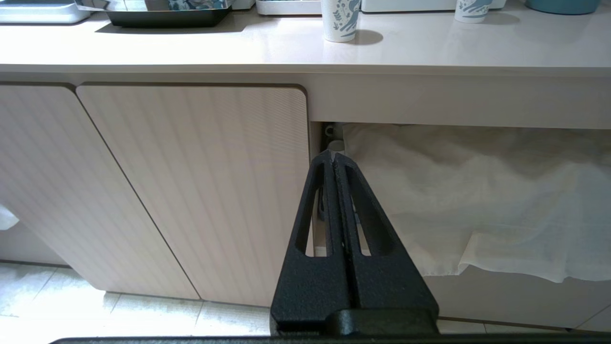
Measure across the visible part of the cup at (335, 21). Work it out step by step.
Real span ~ 5.5 cm
Edges: (322, 21), (356, 21)
Apparent span = 356 - 322 = 34 px
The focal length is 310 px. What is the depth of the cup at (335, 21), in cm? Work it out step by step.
Distance from the camera = focal length * real span / apparent span = 310 * 5.5 / 34 = 50.1 cm
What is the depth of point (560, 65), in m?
0.44
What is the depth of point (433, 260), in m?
0.78
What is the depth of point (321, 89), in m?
0.50
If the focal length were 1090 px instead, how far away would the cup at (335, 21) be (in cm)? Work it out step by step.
Distance from the camera = focal length * real span / apparent span = 1090 * 5.5 / 34 = 176.3 cm
